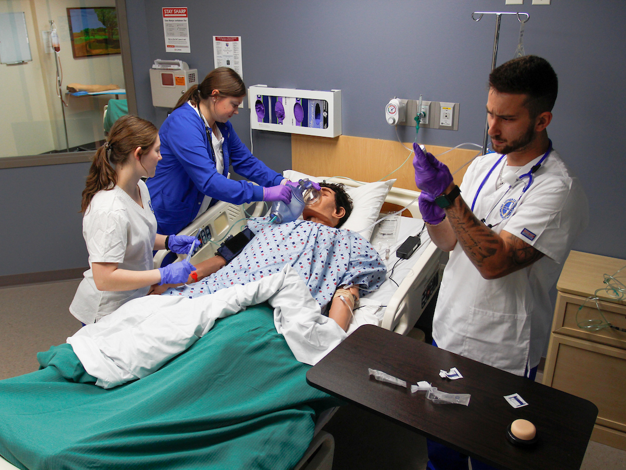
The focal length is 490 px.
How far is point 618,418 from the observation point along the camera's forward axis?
2.20 meters

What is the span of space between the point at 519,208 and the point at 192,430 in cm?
115

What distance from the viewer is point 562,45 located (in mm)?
2300

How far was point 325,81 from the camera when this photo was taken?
3.01 meters

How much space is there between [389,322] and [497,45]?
55.8 inches

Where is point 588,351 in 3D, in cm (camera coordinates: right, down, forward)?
(122, 52, 218)

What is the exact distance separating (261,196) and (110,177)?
80 cm

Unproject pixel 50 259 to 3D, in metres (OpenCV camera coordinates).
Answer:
(-2.01, 0.19, 3.76)

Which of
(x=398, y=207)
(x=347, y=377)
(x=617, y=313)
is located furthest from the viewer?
(x=398, y=207)

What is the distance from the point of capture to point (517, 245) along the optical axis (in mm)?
1374

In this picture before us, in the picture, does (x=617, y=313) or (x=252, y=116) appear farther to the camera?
(x=252, y=116)

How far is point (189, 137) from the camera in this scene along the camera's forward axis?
2396mm

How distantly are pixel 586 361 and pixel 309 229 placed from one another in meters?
1.37

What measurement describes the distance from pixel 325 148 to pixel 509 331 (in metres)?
1.89

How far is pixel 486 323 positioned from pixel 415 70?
1639 mm

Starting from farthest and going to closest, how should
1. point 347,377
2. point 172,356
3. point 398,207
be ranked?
point 398,207 > point 172,356 > point 347,377

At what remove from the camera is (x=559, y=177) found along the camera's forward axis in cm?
140

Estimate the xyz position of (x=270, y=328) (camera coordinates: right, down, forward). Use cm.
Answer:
(-16, 34, 178)

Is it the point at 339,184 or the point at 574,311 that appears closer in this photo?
the point at 574,311

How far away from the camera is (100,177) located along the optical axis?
1.92 metres

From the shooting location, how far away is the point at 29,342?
3000 mm

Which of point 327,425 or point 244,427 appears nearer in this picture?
point 244,427

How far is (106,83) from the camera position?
12.2ft
